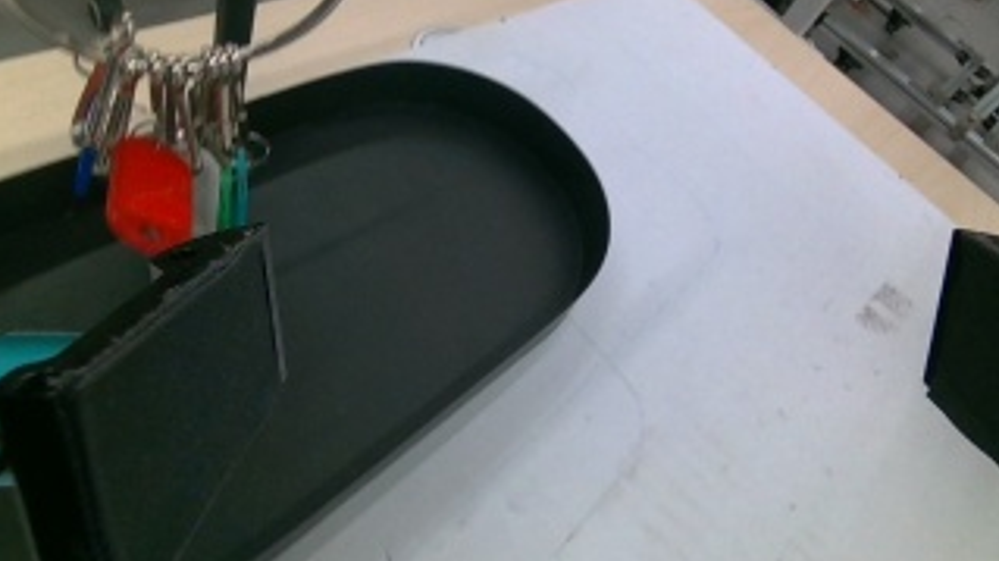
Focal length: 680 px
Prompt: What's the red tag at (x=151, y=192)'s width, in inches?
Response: That'd be about 0.9 inches.

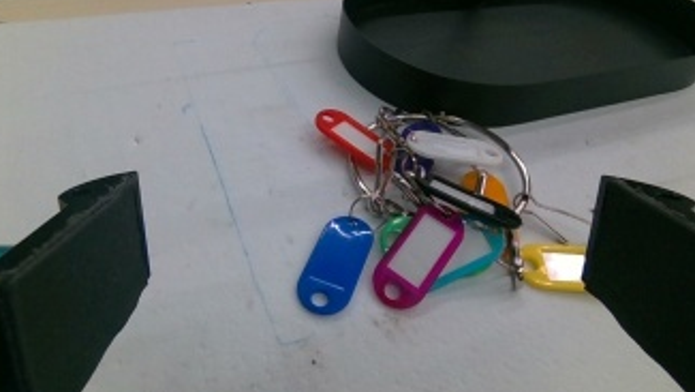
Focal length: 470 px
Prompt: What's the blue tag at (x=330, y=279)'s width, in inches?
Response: That'd be about 0.8 inches.

